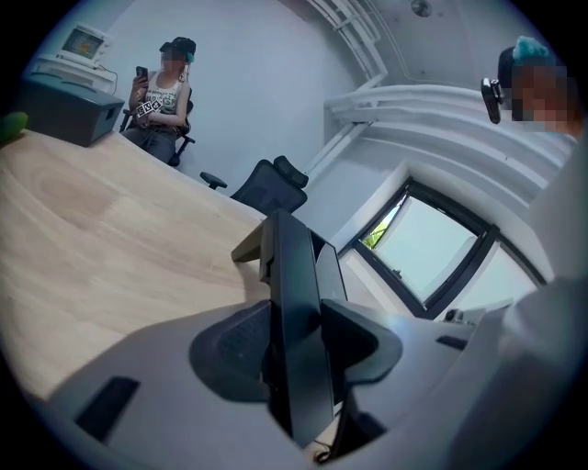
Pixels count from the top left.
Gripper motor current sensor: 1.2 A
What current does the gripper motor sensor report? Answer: 1.2 A
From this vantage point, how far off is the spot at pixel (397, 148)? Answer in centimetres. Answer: 102.7 cm.
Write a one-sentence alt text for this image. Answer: A fisheye view from a gripper over a pale wooden table, with a seated person in a cap holding up a phone in the background.
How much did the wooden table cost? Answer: Can't tell from the photo.
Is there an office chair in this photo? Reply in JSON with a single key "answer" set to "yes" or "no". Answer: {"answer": "yes"}
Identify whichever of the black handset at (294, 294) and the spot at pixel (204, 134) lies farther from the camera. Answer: The spot at pixel (204, 134).
